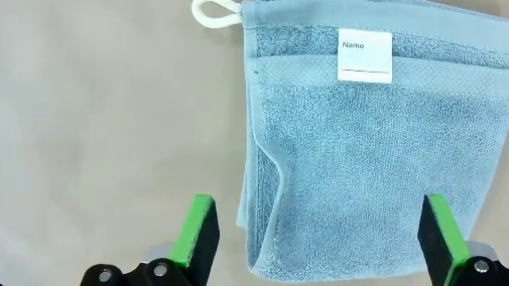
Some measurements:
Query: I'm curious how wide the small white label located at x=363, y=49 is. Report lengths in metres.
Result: 0.030 m
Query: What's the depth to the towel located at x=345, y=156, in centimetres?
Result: 22.2 cm
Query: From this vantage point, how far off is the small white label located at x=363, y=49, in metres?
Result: 0.201 m
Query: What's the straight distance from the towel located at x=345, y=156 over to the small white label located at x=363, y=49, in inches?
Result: 2.6 in
